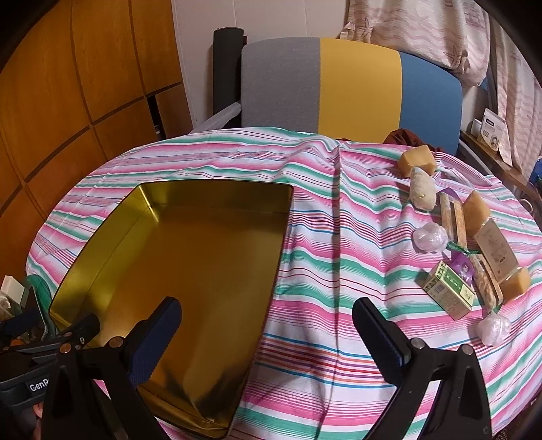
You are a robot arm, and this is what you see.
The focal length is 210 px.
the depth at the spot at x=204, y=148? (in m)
The camera is 0.474 m from the spot at x=204, y=148.
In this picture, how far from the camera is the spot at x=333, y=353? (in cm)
15.9 cm or so.
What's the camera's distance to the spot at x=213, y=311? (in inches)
It's 8.2 in away.
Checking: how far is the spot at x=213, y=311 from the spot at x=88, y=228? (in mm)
About 355 mm.
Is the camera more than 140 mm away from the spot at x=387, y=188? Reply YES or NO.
YES
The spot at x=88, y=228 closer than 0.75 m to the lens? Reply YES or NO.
YES
